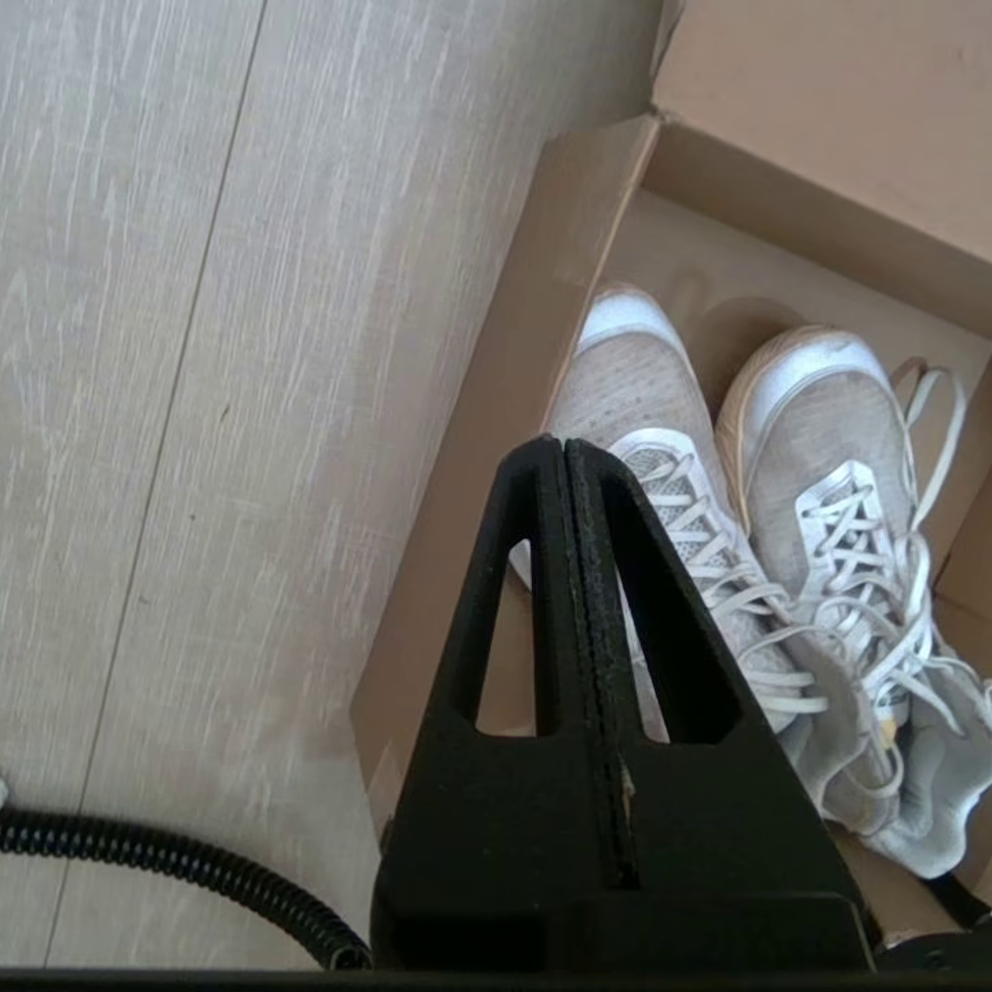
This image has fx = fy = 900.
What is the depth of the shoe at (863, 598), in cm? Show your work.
Actual size ~ 25.7 cm
Edges: (830, 327), (896, 859)
Apparent size = sqrt((896 - 830)**2 + (859 - 327)**2) = 536 px
Depth = focal length * actual size / apparent size = 900 * 25.7 / 536 = 43.2 cm
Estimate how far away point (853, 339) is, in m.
0.41
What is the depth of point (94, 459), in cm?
41.3
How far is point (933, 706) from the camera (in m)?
0.41
